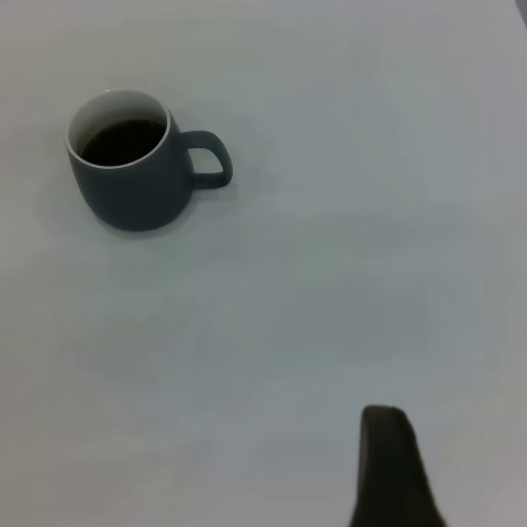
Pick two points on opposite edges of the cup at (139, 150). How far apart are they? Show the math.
True span ≈ 11.6 cm
Edge pixels: (102, 93), (180, 212)
Span in the image = √((180 - 102)² + (212 - 93)²) = 142 px
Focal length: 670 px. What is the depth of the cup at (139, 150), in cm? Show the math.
Depth = focal length · true span / span in the image = 670 · 11.6 / 142 = 54.7 cm
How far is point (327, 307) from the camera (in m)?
0.52
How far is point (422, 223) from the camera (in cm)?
55.6
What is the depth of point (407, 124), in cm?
61.1
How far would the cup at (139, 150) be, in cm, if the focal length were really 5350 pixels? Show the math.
Depth = focal length · true span / span in the image = 5350 · 11.6 / 142 = 437.0 cm
